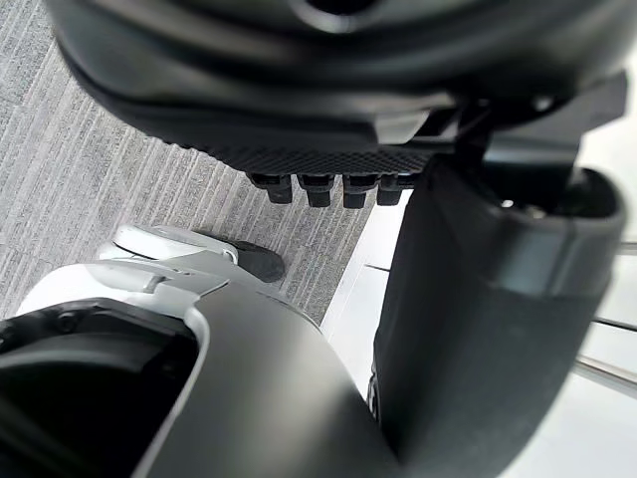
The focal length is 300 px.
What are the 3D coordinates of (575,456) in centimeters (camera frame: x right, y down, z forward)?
(12.0, 10.1, 14.7)

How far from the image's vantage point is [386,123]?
5.1cm

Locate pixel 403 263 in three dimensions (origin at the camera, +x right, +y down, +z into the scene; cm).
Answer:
(1.5, 0.2, 6.5)

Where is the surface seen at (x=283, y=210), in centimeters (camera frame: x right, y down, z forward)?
(-10.4, -8.8, 60.5)

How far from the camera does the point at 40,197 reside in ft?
1.661

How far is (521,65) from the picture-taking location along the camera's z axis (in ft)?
0.134

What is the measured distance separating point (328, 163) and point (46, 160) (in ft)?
2.216

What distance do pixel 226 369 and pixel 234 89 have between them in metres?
0.057

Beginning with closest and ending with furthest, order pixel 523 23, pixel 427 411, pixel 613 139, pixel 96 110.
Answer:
pixel 523 23
pixel 427 411
pixel 613 139
pixel 96 110

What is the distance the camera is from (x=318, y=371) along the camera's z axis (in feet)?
0.257

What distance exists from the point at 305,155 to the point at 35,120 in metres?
0.697

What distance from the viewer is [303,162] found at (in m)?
0.070

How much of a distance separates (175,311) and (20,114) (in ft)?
2.226

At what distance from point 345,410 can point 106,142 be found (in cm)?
65.5

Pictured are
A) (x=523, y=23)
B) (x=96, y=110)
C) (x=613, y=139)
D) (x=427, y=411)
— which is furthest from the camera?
(x=96, y=110)

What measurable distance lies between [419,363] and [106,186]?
0.649 meters

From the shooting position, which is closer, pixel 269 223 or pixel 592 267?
pixel 592 267

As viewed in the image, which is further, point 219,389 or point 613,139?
point 613,139

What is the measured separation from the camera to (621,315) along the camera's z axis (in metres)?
0.149

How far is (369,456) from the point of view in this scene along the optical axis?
0.214 ft

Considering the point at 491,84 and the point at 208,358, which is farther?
the point at 208,358

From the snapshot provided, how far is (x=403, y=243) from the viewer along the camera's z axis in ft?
0.214

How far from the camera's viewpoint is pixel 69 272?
0.132 meters
